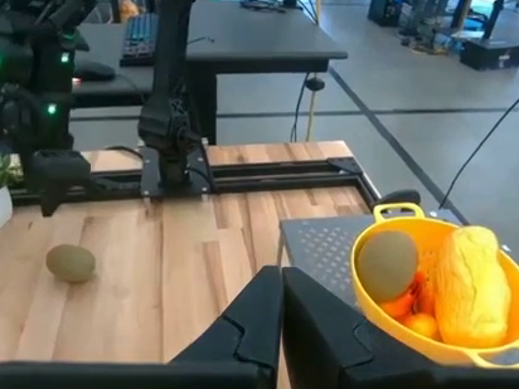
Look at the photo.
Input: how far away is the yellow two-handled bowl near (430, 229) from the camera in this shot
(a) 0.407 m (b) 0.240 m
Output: a
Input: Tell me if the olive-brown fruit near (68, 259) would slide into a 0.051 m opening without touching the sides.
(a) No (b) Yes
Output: a
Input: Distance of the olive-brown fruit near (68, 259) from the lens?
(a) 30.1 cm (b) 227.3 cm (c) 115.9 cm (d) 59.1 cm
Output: d
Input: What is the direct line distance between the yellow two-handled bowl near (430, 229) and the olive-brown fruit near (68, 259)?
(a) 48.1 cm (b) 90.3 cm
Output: a
